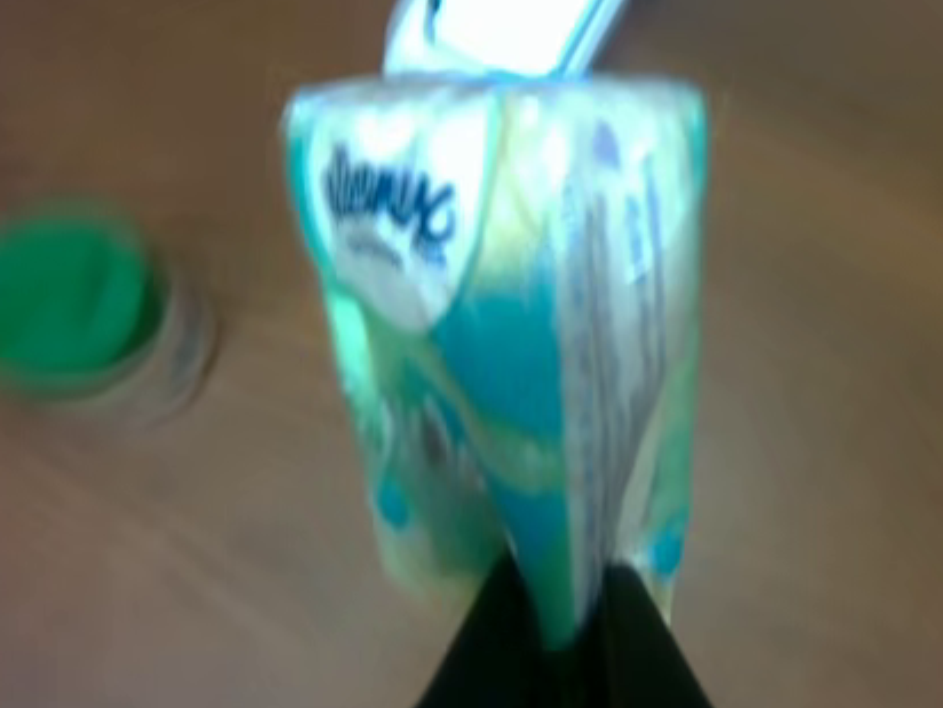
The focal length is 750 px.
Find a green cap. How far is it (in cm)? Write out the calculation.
Location: (56, 287)
Edge pixels: (56, 216), (56, 392)
Span in the image = 392 - 216 = 176 px
Actual span: about 6.5 cm
Distance from the camera = focal length * actual span / span in the image = 750 * 6.5 / 176 = 27.7 cm
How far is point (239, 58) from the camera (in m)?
0.389
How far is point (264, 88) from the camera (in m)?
0.386
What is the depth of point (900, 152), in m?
0.423
